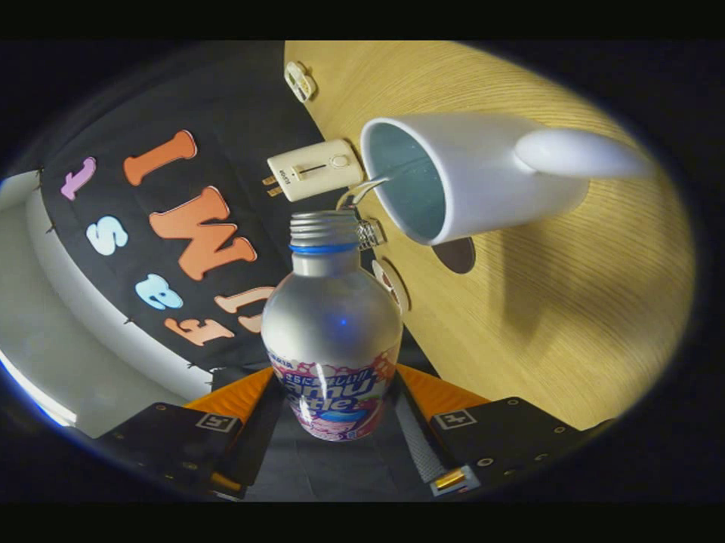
Depth reading at pixel (214, 221)? Report lengths in millimeters.
~747 millimetres
In this picture, how far from the camera is pixel (372, 385)? Report lengths in millimeters.
~105 millimetres
For pixel (251, 324) and pixel (537, 265), how much farther from the camera is the first? Report lengths in millimeters.
~978 millimetres
What's the camera's distance to pixel (299, 400)? Report lengths in millimeters.
~106 millimetres
If you measured straight from pixel (299, 400) to pixel (214, 221) with a ruler, what would you get? Report lengths in millimeters.
~855 millimetres
